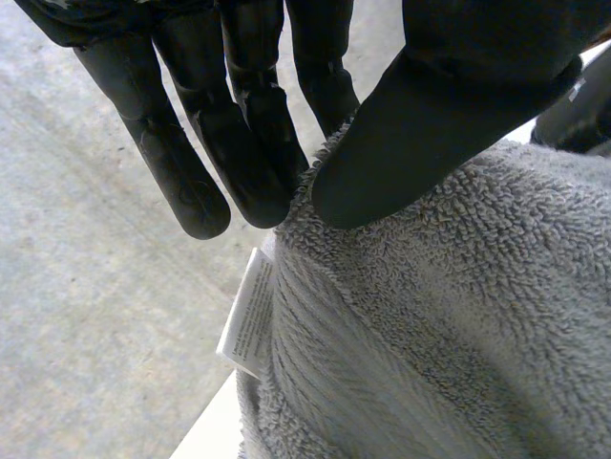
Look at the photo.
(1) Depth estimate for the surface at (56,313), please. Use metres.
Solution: 0.586
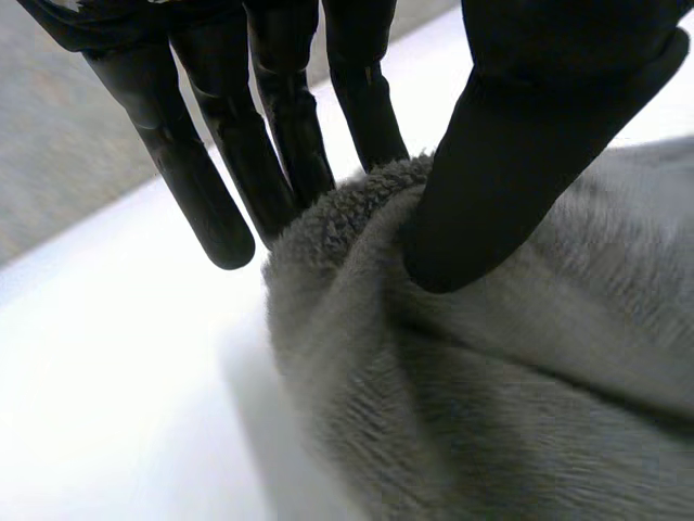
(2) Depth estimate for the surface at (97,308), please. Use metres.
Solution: 0.371
